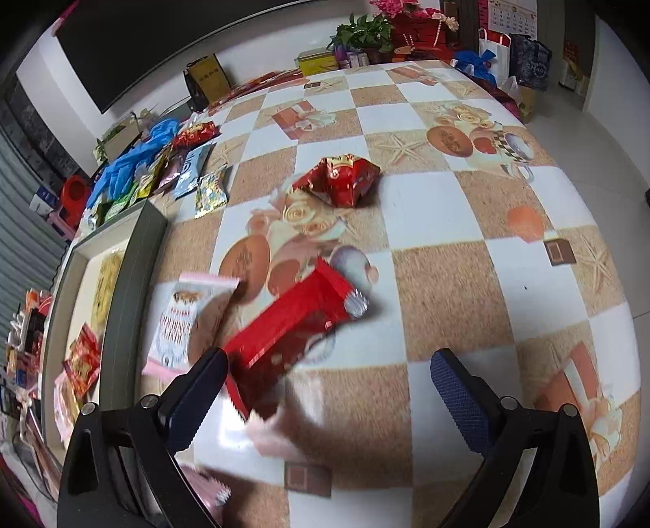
I'd like the distance from the camera to the long red foil snack packet @ x=291, y=331. (Unit: inches) Leave out the unit.
4.4

How much extra distance from the camera does the spot at pixel x=255, y=165 have compared with the spot at pixel x=240, y=336, in inches? Leave out the unit.
3.8

Compute the depth of the spot at pixel x=284, y=446 in camera coordinates. (Unit: inches) Leave out the unit.
4.1

Compared with the spot at pixel x=256, y=181, is the spot at pixel x=537, y=323 closer to the camera?
yes

hey which is further back, the spot at pixel x=247, y=445 or the spot at pixel x=377, y=235
spot at pixel x=377, y=235

Distance of the spot at pixel x=284, y=446 relative to the long red foil snack packet @ x=291, y=331, in inches? Leave out the unit.
2.4

Straight-line distance, the spot at pixel x=537, y=323 to the spot at pixel x=256, y=181, in inches? Leave out the unit.
9.1

Calculate the distance from the spot at pixel x=240, y=336 to the spot at pixel x=247, y=445. (Unit: inches) Leave out the unit.
2.5

